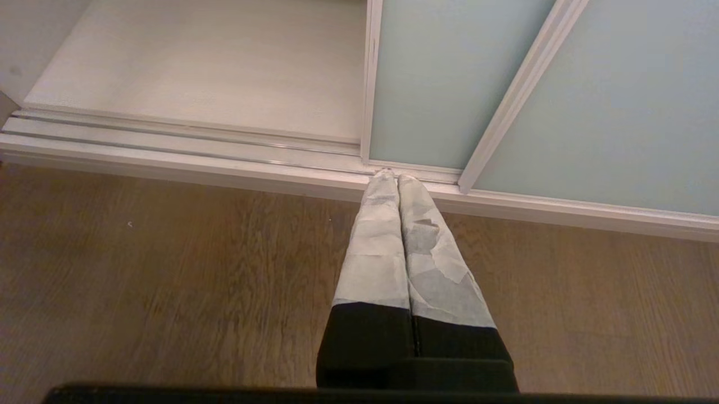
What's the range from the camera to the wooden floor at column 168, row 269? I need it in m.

0.696 meters

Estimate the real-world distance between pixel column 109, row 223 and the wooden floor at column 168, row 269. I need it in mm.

167 millimeters

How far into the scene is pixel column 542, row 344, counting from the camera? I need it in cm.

66.8 centimeters

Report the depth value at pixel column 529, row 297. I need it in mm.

704 millimeters

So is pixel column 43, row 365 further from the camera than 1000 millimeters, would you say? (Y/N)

N

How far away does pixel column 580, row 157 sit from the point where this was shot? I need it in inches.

23.0 inches

